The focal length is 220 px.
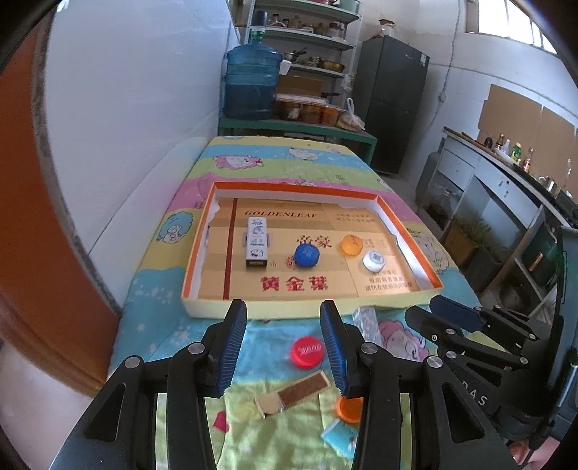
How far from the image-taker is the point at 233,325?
9.6 centimetres

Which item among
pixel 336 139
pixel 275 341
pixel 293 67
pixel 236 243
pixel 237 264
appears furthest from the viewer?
pixel 336 139

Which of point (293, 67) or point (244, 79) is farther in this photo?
point (293, 67)

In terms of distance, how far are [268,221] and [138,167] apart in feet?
0.658

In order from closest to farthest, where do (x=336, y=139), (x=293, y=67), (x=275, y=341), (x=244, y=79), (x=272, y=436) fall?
1. (x=272, y=436)
2. (x=275, y=341)
3. (x=244, y=79)
4. (x=293, y=67)
5. (x=336, y=139)

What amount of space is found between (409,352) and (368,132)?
7.042ft

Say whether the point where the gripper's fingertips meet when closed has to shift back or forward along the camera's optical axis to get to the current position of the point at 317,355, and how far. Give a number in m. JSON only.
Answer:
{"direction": "forward", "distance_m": 0.050}

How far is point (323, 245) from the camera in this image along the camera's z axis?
301mm

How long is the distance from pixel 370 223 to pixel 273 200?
172 millimetres

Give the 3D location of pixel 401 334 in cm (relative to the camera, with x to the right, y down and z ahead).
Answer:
(13.0, 9.6, 21.1)

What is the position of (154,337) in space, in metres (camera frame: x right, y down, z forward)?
(-0.125, 0.086, 0.175)

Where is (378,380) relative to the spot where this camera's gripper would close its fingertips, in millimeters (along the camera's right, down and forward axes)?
(31, 9, -72)

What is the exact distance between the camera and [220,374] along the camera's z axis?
0.069 m

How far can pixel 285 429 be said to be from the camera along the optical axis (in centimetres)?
13.5

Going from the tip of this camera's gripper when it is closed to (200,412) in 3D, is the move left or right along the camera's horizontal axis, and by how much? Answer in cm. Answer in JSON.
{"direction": "left", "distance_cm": 2.4}

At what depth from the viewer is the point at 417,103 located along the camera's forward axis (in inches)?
63.16

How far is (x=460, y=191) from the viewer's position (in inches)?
44.45

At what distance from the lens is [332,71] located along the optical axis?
1553 mm

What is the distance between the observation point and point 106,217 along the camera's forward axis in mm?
167

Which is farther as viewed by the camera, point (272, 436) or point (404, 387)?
point (272, 436)

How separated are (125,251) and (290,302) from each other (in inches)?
7.55

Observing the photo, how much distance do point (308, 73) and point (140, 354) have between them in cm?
244.1

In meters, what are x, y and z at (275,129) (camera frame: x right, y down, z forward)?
(-0.045, -0.559, 0.949)

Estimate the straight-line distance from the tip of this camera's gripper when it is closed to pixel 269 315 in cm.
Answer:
8.1

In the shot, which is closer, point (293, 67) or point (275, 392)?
point (275, 392)

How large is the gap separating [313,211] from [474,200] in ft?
4.574

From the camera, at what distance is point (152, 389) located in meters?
0.061
